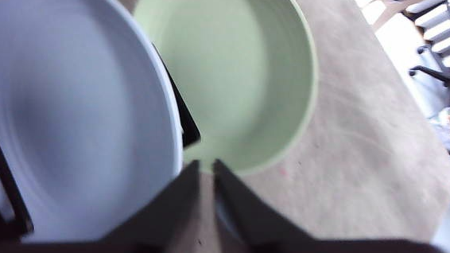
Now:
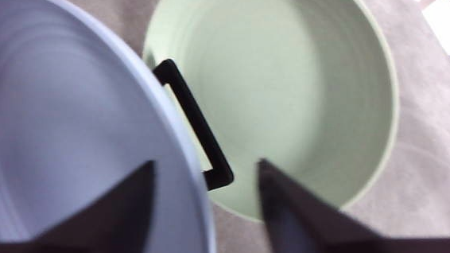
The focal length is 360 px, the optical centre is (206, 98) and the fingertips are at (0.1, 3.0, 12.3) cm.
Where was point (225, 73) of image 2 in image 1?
[194, 56]
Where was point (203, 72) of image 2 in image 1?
[176, 56]
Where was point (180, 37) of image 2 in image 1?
[157, 26]
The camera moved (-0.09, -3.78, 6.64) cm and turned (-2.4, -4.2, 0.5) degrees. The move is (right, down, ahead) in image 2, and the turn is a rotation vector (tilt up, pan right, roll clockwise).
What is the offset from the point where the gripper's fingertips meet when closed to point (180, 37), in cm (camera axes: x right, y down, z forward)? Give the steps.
In image 1: (157, 26)
Lens distortion: small
With the camera's turn undone = (157, 26) rotated by (2.4, 4.2, -0.5) degrees = (183, 11)
Parallax in y = 11 - 37 = -26 px
Pixels from centre = 11 - 98 = -87 px
Depth = (focal length * move down - pixels from centre * move ahead) / parallax = (360 * (-3.78) - (-87) * 6.64) / (-26) = (-1360.8 - (-577.68)) / (-26) = -783.12 / (-26) = 30.1 cm
Right of the camera = (x - centre x) * depth / focal length = (180 - 206) * 30.1 / 360 = -2.2 cm
Down from the camera = (y - centre y) * depth / focal length = (37 - 98) * 30.1 / 360 = -5.1 cm
From the fingertips = (right, down, depth) - fingertips = (-2.2, -5.1, 30.1) - (0.1, 3.0, 12.3) = (-2.3, -8.1, 17.8) cm
Is that point where the fingertips would close? no
